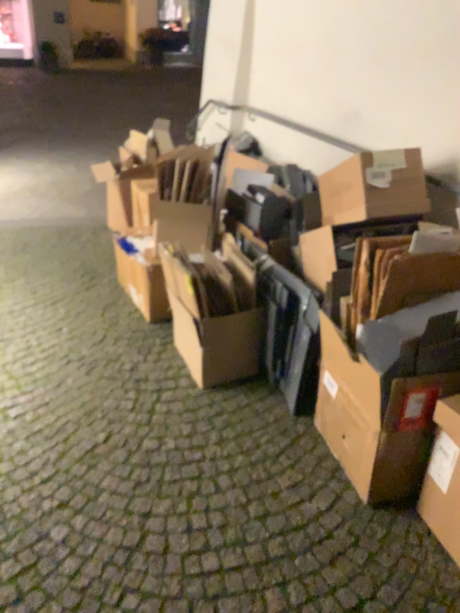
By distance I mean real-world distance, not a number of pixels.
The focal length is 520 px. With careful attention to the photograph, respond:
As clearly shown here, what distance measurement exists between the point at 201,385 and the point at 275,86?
6.79ft

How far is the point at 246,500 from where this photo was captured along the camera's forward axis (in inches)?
65.7

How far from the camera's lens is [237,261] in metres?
2.19

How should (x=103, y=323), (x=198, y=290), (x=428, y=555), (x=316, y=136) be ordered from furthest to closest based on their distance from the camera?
(x=316, y=136)
(x=103, y=323)
(x=198, y=290)
(x=428, y=555)

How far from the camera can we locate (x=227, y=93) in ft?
12.5

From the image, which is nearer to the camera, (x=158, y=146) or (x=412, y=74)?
(x=412, y=74)

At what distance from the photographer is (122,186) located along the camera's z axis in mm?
3500

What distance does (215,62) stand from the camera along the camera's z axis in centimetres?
387

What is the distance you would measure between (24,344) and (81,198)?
2669 mm

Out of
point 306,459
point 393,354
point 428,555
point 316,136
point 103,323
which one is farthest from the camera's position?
point 316,136

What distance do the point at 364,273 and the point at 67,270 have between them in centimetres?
219

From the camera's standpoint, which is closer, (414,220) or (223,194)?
(414,220)

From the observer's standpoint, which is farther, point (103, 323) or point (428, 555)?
point (103, 323)

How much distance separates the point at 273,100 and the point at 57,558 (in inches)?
112

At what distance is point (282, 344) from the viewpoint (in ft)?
6.80

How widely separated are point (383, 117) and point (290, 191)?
521 mm

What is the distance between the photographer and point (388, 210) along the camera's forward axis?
1.93 metres

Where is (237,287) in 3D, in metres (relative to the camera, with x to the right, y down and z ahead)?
(0.03, -0.05, 2.10)

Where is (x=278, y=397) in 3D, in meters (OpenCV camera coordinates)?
(0.21, 0.41, 2.16)

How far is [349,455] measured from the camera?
5.65ft

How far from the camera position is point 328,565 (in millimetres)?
1476

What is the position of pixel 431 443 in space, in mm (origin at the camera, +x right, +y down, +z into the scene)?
(614, 435, 1566)

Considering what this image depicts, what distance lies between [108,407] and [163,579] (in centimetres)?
79
